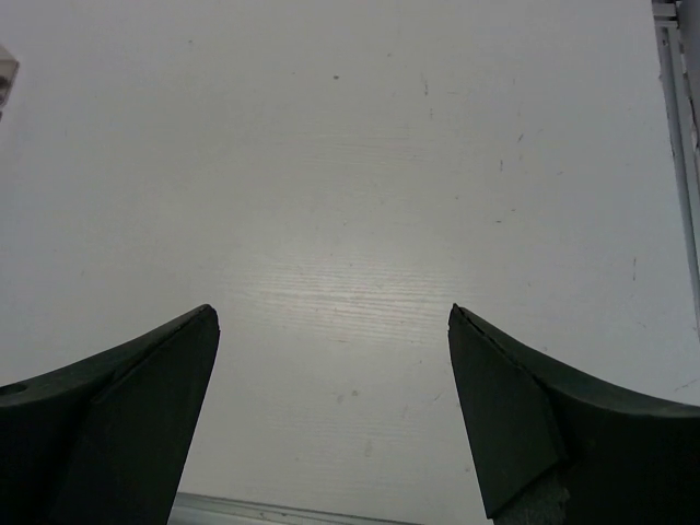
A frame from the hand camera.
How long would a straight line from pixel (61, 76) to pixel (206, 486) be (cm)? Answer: 54.7 centimetres
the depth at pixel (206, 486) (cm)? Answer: 40.2 centimetres
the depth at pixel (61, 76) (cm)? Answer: 56.2 centimetres
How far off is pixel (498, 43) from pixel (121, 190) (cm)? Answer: 49.3 centimetres
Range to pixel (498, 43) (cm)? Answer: 52.8 centimetres
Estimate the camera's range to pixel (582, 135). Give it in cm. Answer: 48.1 centimetres
